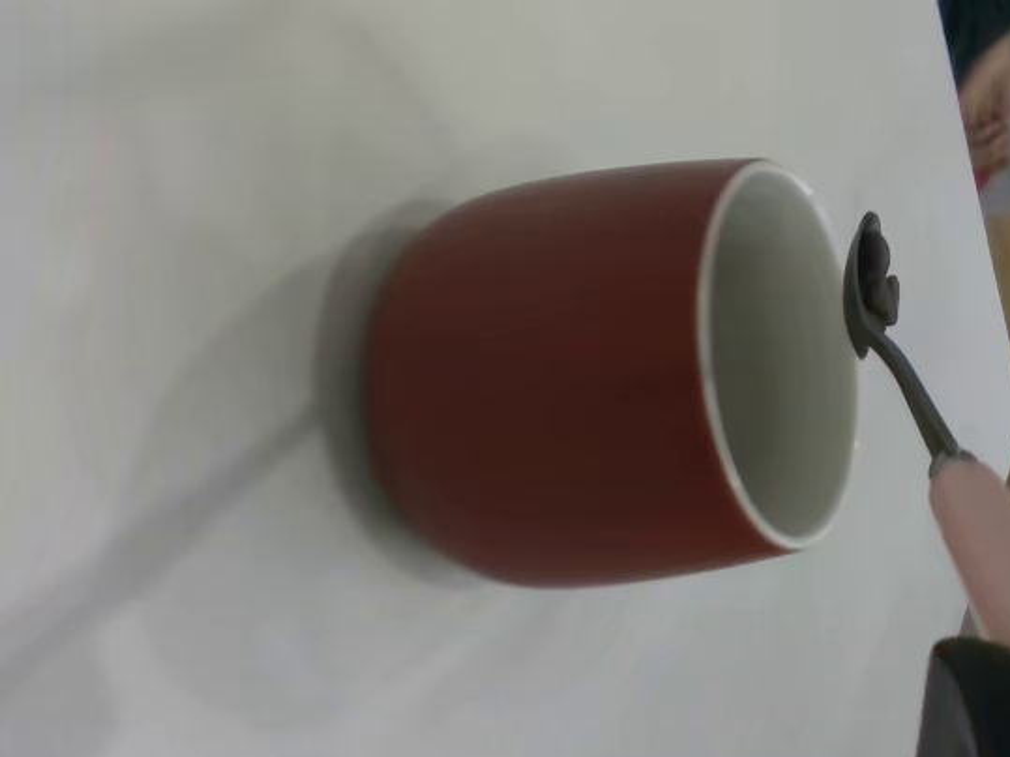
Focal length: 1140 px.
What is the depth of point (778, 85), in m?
0.496
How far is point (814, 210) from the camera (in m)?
0.271
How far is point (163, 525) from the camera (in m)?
0.218
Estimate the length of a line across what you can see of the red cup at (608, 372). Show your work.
Actual span ≈ 8.7 cm
Edges: (580, 174), (637, 577)
Span in pixels = √((637 - 580)² + (577 - 174)²) = 407 px
